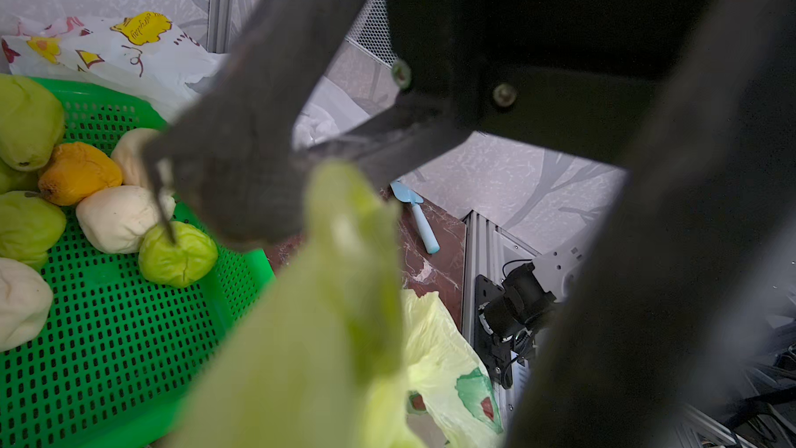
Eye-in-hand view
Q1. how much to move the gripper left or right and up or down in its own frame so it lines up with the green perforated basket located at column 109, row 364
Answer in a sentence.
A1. The gripper should go 0.25 meters to the left and 0.14 meters down.

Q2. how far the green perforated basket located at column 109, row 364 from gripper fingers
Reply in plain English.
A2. Distance from the fingertips to the green perforated basket located at column 109, row 364: 0.31 meters.

